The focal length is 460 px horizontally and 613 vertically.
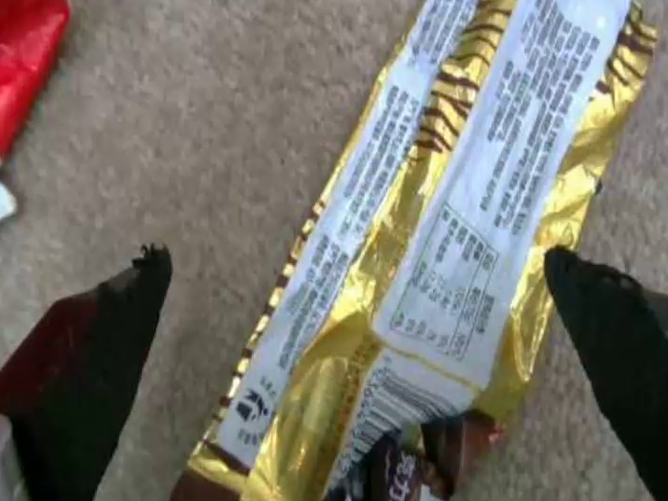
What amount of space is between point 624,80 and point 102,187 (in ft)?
0.56

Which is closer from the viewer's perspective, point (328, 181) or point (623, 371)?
point (623, 371)

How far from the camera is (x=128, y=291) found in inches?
3.91

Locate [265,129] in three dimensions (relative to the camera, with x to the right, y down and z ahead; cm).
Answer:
(-2.2, -2.9, 14.6)

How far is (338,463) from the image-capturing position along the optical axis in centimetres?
12.3

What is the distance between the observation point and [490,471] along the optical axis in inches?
5.06

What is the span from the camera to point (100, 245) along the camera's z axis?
0.444 ft

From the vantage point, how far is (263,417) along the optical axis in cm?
12.5

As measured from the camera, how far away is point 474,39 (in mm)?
150

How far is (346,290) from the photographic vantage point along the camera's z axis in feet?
0.44

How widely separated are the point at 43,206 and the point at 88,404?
3.05 inches

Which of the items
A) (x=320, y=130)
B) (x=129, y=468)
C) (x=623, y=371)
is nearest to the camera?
(x=623, y=371)

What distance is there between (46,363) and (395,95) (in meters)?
0.11

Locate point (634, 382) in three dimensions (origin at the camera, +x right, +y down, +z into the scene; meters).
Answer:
(0.061, 0.020, 0.094)

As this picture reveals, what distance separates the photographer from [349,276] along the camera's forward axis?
135 millimetres

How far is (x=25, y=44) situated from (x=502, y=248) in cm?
15.9

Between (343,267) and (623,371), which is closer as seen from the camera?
(623,371)

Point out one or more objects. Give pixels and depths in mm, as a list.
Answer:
- wrapper (433,210): 140 mm
